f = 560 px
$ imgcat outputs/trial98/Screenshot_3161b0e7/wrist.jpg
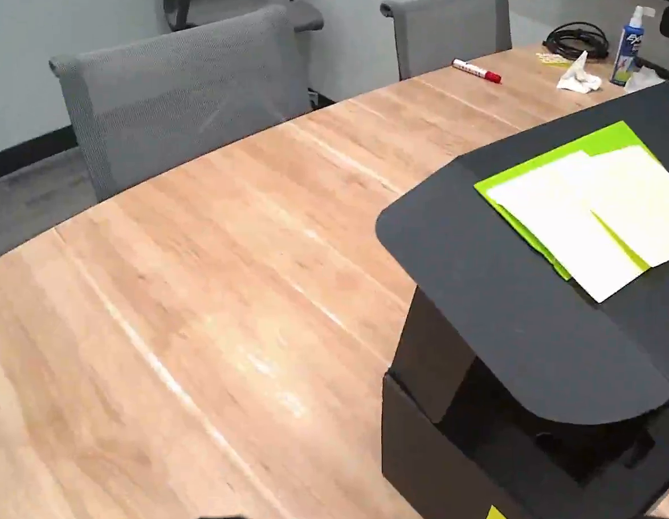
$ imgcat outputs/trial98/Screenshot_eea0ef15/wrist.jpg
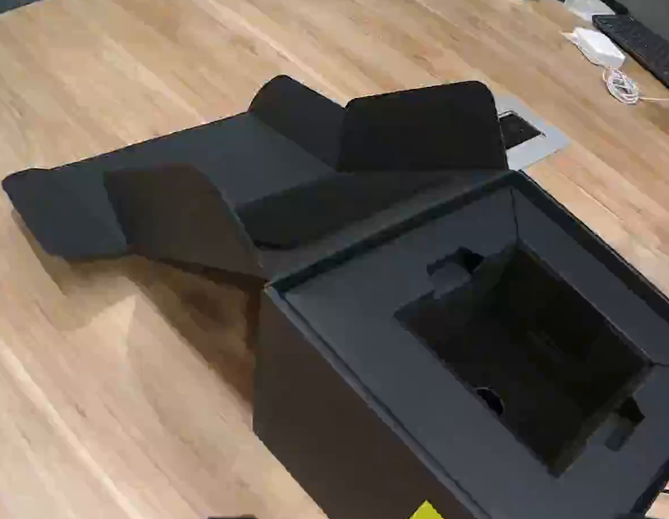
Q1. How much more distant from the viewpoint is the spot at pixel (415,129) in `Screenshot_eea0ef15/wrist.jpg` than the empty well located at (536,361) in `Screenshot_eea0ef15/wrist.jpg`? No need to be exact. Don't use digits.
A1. eighty-six millimetres

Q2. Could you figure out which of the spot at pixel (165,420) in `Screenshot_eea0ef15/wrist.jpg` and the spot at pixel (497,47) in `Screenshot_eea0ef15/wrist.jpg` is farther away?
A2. the spot at pixel (497,47) in `Screenshot_eea0ef15/wrist.jpg`

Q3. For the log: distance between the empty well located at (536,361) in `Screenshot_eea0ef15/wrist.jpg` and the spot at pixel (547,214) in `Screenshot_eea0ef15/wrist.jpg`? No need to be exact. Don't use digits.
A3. one hundred six millimetres

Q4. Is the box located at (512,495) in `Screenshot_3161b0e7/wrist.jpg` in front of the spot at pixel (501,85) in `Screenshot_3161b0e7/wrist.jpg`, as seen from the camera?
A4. yes

